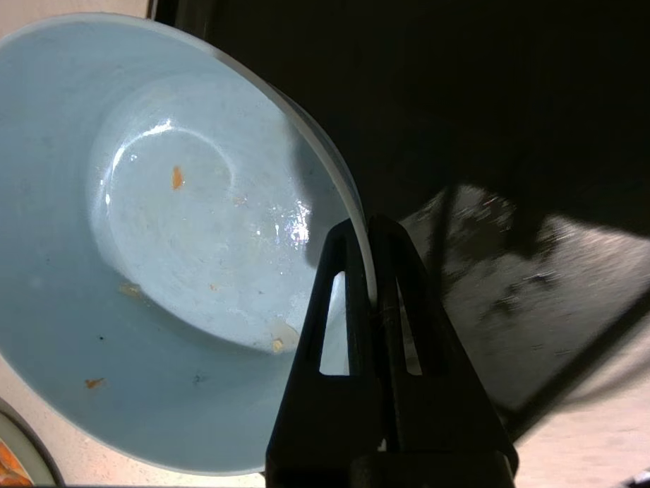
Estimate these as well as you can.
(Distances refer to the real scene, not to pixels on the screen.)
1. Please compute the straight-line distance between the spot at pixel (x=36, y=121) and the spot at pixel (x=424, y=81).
Approximately 14.2 cm.
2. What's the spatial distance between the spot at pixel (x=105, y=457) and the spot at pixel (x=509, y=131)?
Approximately 48.6 cm.
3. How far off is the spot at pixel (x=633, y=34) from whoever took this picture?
Approximately 14.7 cm.
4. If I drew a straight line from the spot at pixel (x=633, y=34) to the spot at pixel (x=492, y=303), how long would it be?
Approximately 11.3 cm.
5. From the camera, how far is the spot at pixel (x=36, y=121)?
Approximately 15.1 cm.
